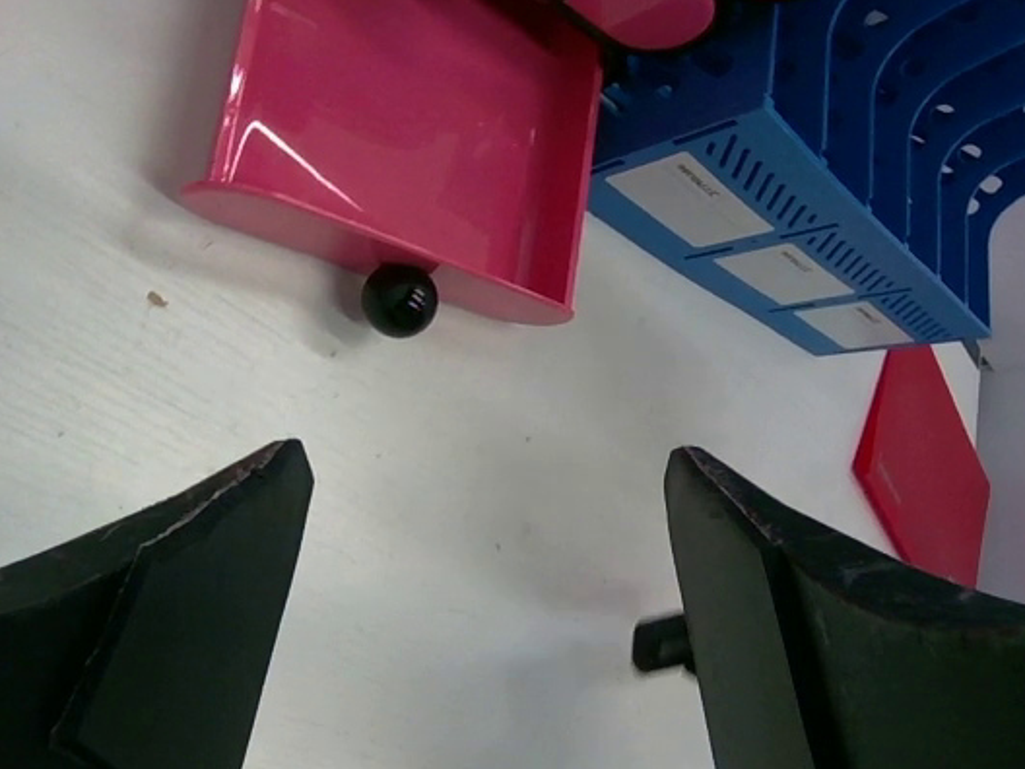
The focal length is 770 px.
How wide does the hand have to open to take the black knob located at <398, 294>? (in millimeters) 29 millimeters.
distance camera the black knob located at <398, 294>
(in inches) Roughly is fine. 12 inches.
